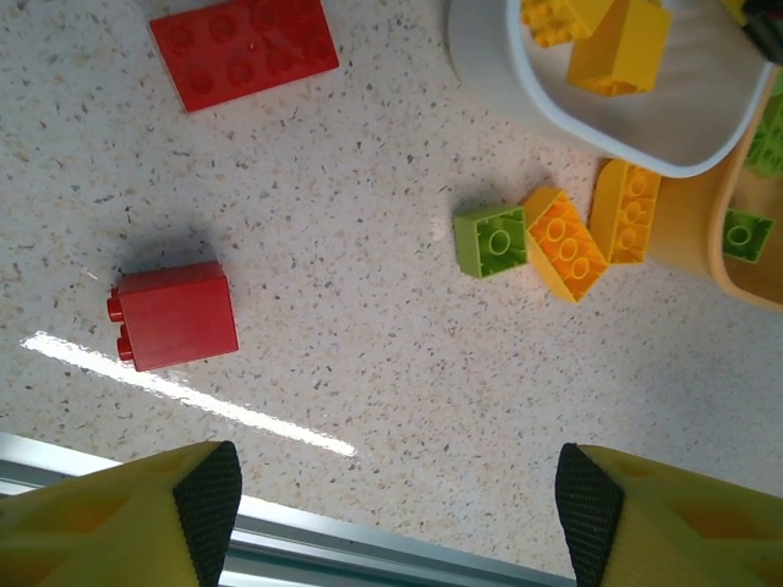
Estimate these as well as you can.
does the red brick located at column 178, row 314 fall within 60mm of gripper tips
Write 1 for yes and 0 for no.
0
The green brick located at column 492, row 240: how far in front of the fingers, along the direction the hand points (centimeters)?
17.5cm
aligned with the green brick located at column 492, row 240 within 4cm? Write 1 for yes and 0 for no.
0
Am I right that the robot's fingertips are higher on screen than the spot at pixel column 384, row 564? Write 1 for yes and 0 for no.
1
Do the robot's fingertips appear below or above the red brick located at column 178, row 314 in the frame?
below
